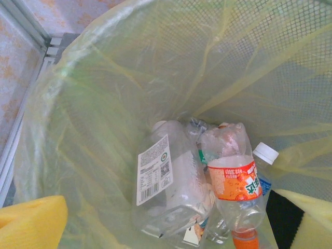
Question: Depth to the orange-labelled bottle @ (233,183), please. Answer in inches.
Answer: 9.3 in, roughly.

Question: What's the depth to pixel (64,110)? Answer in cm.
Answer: 13.1 cm from the camera.

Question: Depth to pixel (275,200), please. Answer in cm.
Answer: It's about 8.6 cm away.

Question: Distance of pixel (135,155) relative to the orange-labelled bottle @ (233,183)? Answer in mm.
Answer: About 142 mm.

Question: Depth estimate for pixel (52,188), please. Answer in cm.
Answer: It's about 11.6 cm away.

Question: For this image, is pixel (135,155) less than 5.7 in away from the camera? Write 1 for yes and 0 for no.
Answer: 0

